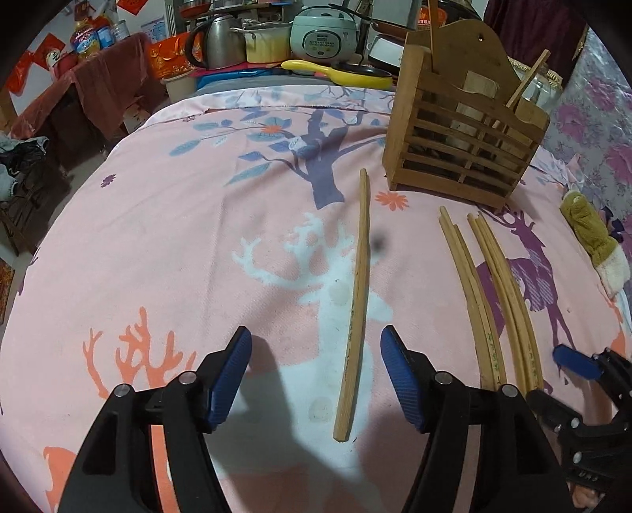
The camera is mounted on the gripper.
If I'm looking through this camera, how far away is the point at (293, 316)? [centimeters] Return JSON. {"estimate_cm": 13.8}
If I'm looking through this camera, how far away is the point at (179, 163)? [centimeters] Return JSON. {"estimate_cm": 21.8}
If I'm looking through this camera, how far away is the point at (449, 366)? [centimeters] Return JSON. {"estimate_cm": 12.6}
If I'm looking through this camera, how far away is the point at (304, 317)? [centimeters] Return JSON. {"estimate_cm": 13.8}
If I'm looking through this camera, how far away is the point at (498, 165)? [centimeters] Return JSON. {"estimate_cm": 17.2}
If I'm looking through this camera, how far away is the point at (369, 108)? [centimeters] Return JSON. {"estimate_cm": 32.7}
